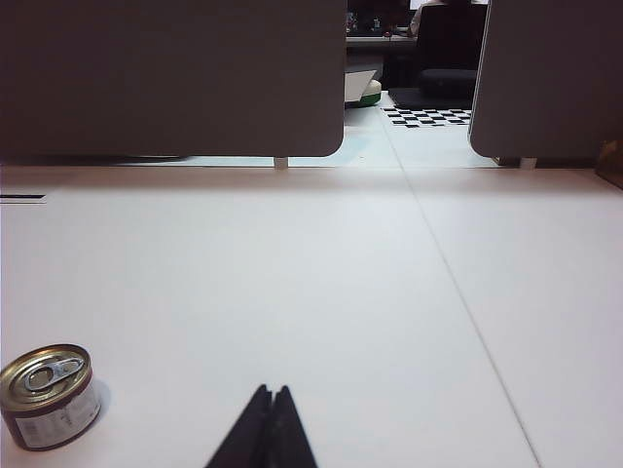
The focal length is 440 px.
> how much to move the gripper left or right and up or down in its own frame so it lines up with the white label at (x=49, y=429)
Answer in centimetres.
15.1 centimetres left and 15.3 centimetres down.
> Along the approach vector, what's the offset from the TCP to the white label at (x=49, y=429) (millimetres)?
96 millimetres.
